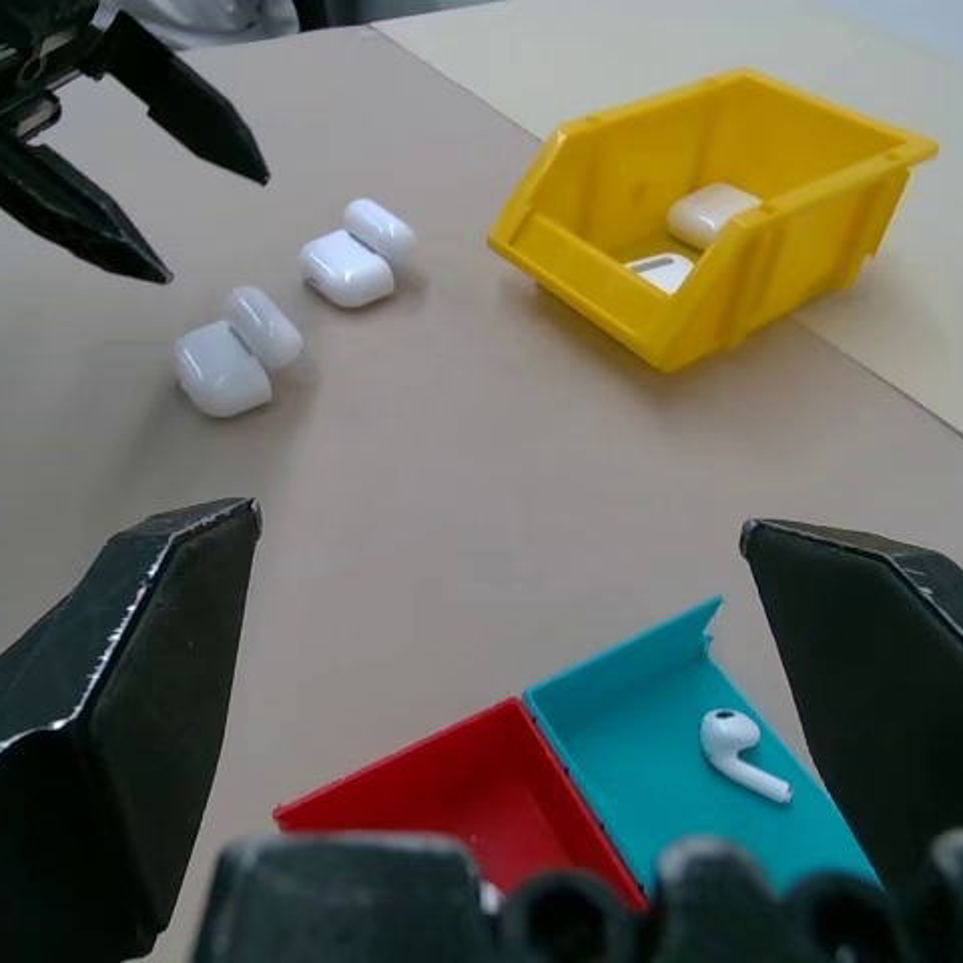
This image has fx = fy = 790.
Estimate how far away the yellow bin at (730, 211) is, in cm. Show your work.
Physical span ≈ 15.1 cm
Endpoints: (588, 117), (844, 287)
Span in pixels = √((844 − 588)² + (287 − 117)²) = 307 px
Distance = focal length × physical span ÷ span in pixels = 790 × 15.1 ÷ 307 = 38.9 cm
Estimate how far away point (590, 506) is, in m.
0.30
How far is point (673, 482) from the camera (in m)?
0.31
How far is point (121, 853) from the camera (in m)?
0.06
